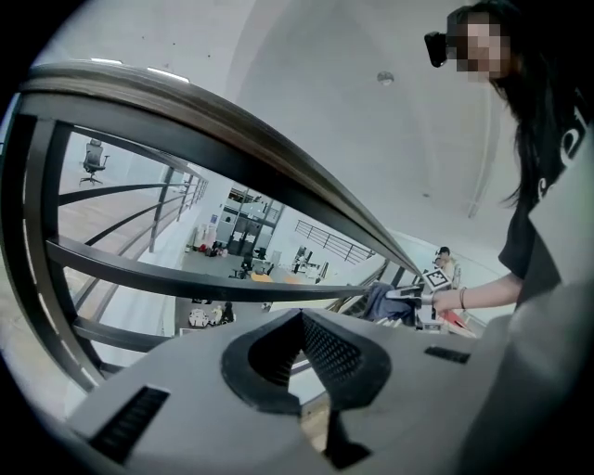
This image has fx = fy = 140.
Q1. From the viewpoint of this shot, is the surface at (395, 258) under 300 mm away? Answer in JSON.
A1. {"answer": false}

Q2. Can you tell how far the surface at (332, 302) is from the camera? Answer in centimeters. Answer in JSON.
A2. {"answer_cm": 366.8}

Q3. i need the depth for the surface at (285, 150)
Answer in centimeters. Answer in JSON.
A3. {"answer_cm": 16.7}

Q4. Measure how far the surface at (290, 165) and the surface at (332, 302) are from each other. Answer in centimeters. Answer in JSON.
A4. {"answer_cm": 408.9}

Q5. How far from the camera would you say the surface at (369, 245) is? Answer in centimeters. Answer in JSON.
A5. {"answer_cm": 43.3}

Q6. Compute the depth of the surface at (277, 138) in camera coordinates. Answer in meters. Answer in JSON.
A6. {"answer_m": 0.156}

